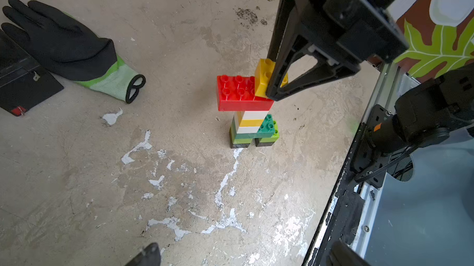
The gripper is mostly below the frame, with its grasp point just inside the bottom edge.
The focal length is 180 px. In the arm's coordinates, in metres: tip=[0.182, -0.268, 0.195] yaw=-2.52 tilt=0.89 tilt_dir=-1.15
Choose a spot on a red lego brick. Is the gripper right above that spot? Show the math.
Red lego brick: at (237, 98)
Going straight down, the gripper lands at: (220, 239)
Error right in the image: about 0.000 m
Error up in the image: about 0.136 m
Image right, in the arm's axes = (cos(yaw), sin(yaw)) = (cos(-2.52), sin(-2.52)) = (-0.813, -0.582)
Image up, in the arm's axes = (-sin(yaw), cos(yaw)) = (0.582, -0.813)
Move = error right * image right + error up * image up = 0.000 * (-0.813, -0.582) + 0.136 * (0.582, -0.813) = (0.079, -0.111) m
Target = tip + move = (0.182, -0.268) + (0.079, -0.111) = (0.261, -0.379) m
Length of the move = sqrt(0.079^2 + (-0.111)^2) = 0.136 m
Lined up (within 0.02 m)? 0.136 >= 0.02, so no
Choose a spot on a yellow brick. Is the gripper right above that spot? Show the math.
Yellow brick: at (265, 66)
Going straight down, the gripper lands at: (220, 239)
Error right in the image: about 0.024 m
Error up in the image: about 0.157 m
Image right, in the arm's axes = (cos(yaw), sin(yaw)) = (cos(-2.52), sin(-2.52)) = (-0.813, -0.582)
Image up, in the arm's axes = (-sin(yaw), cos(yaw)) = (0.582, -0.813)
Move = error right * image right + error up * image up = 0.024 * (-0.813, -0.582) + 0.157 * (0.582, -0.813) = (0.072, -0.142) m
Target = tip + move = (0.182, -0.268) + (0.072, -0.142) = (0.254, -0.410) m
Length of the move = sqrt(0.072^2 + (-0.142)^2) = 0.159 m
Lined up (within 0.02 m)? 0.159 >= 0.02, so no
